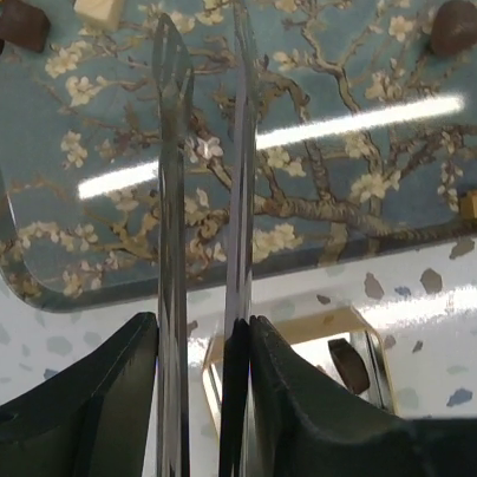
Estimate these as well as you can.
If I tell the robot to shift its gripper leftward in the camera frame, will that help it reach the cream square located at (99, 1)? yes
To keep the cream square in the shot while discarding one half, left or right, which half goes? right
